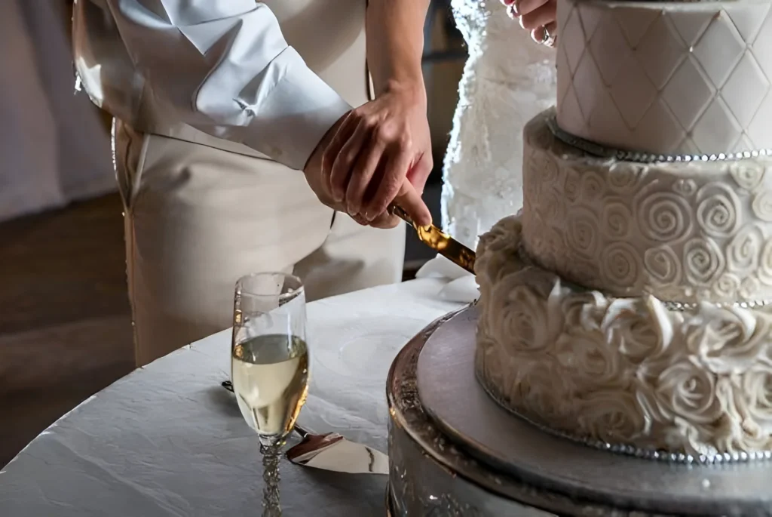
Could a parallel gripper set to 0.04m close around the shirt cuff seen at (x=294, y=114)? Reply YES or NO. NO.
narrower than 0.2m, the champagne flute seen at (x=270, y=365)? Reply YES or NO. YES.
Need the closer of the shirt cuff seen at (x=294, y=114) and the champagne flute seen at (x=270, y=365) to the camera. Reply in plain English. The closer one is the champagne flute.
